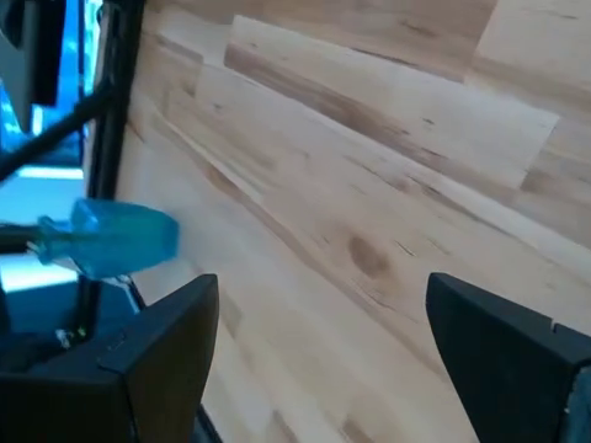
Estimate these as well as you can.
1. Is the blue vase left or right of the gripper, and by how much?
Left: 19.0 centimeters
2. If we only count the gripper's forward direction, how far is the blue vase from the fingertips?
27.0 centimeters
